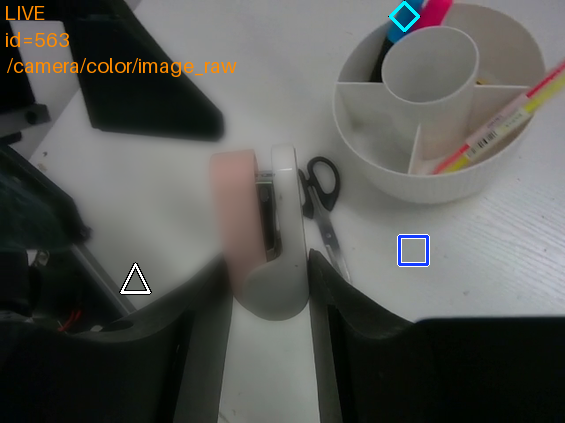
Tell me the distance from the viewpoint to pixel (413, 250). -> about 12.6 inches
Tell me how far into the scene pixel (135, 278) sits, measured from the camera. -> about 17.3 inches
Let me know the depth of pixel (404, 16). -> about 10.4 inches
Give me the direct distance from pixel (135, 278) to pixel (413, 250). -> about 13.1 inches
